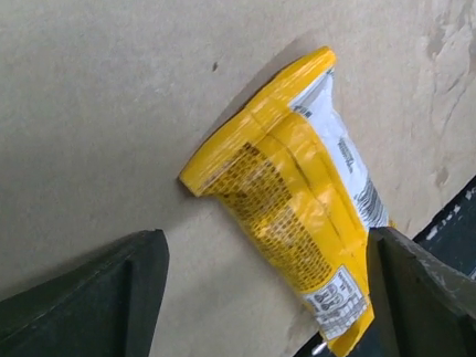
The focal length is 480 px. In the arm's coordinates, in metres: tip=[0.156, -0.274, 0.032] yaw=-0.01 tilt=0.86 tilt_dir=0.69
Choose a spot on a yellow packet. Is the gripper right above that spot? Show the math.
Yellow packet: pixel (276, 164)
Going straight down, the gripper lands at: (240, 221)
Gap right in the picture ≈ 0.012 m
Gap up in the picture ≈ 0.019 m
Picture right, in the arm's axes = (cos(yaw), sin(yaw)) = (cos(-0.01), sin(-0.01)) = (1.000, -0.010)
Picture up, in the arm's axes = (-sin(yaw), cos(yaw)) = (0.010, 1.000)
Move = gap right * picture right + gap up * picture up = 0.012 * (1.000, -0.010) + 0.019 * (0.010, 1.000) = (0.012, 0.019) m
New position = tip + move = (0.156, -0.274) + (0.012, 0.019) = (0.168, -0.255) m
Length of the move = sqrt(0.012^2 + 0.019^2) = 0.022 m
Lined up (within 0.02 m)? 0.022 >= 0.02, so no
